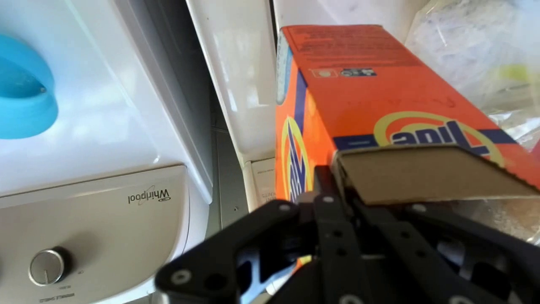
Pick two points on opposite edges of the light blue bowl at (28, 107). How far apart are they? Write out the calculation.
True span ≈ 10.0 cm
Opposite edges: (29, 47), (29, 137)
Span in the image = 137 - 47 = 90 px
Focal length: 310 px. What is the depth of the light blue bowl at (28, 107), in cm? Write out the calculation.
Distance = focal length · true span / span in the image = 310 · 10.0 / 90 = 34.4 cm
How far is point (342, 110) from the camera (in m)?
0.172
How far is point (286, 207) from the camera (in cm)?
11.9
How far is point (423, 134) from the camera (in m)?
0.156
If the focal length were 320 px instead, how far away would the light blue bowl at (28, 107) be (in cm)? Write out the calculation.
Distance = focal length · true span / span in the image = 320 · 10.0 / 90 = 35.6 cm
